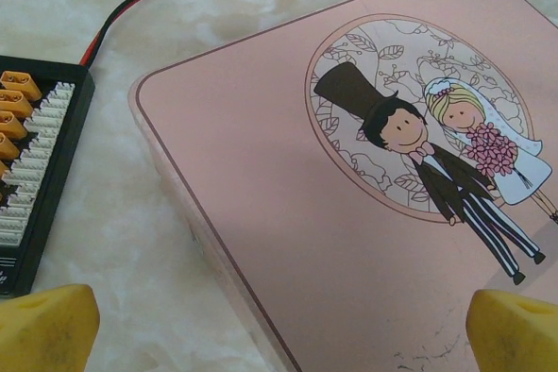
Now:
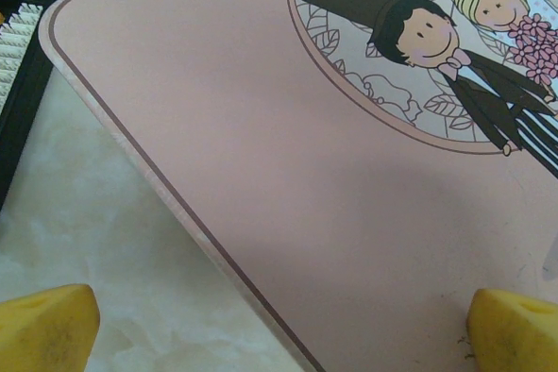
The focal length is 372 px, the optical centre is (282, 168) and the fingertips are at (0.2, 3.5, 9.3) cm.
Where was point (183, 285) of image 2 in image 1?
[198, 311]
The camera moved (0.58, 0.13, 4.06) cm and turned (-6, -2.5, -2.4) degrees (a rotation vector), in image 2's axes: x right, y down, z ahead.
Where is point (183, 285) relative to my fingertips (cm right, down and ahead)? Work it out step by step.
Match in image 1: (198, 311)
Lens distortion: small
With the camera's turn undone = (198, 311) rotated by (6, 2.5, 2.4) degrees = (213, 264)
Shift in x = 213 − 183 = 30 px
Pixels from centre = 213 − 282 = -69 px
Depth = (focal length × move right − pixels from centre × move ahead) / shift = (372 × 0.58 − (-69) × 4.06) / 30 = (215.76 − (-280.14)) / 30 = 495.9 / 30 = 16.5 cm
Right of the camera = (x − centre x) × depth / focal length = (183 − 282) × 16.5 / 372 = -4.4 cm
Down from the camera = (y − centre y) × depth / focal length = (285 − 168) × 16.5 / 372 = 5.2 cm
Offset = (right, down, depth) − fingertips = (-4.4, 5.2, 16.5) − (0.2, 3.5, 9.3) = (-4.6, 1.7, 7.2) cm
Is that point where the fingertips would close? no
